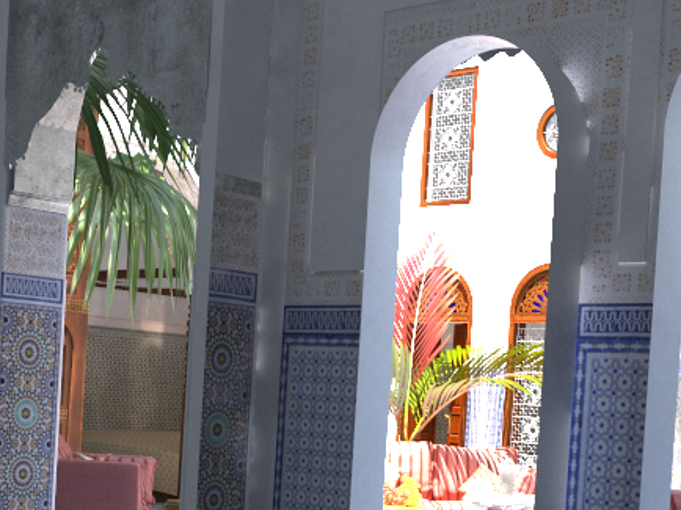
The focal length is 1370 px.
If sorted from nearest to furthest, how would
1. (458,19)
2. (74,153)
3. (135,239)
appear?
1. (458,19)
2. (74,153)
3. (135,239)

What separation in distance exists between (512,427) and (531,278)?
1.03 meters

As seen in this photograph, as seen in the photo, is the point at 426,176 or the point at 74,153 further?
the point at 426,176

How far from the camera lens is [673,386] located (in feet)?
11.4

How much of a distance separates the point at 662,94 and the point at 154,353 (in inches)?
351

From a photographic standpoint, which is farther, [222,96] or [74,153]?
[74,153]

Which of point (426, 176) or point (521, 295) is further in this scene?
point (426, 176)

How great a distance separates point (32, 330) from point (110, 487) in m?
1.45

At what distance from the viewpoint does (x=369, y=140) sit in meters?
4.29

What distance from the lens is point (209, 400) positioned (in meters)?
4.40

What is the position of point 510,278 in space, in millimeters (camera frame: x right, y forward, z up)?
(1176, 9575, -170)

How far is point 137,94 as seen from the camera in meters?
5.78

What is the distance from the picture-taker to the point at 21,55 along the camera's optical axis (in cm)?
511

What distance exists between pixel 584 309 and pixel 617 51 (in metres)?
0.68

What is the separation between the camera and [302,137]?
4.51 meters

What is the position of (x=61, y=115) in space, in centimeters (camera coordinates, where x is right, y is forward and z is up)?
(-105, 528, 52)

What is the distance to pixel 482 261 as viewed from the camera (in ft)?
32.0

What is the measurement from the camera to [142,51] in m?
4.64

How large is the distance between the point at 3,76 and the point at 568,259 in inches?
97.8

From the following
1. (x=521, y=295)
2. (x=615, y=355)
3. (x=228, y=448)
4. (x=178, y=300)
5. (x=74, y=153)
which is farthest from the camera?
(x=178, y=300)

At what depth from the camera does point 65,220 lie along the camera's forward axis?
5.33m

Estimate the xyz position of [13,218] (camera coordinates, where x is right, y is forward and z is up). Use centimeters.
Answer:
(-121, 516, 13)

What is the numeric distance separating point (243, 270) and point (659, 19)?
5.16 ft
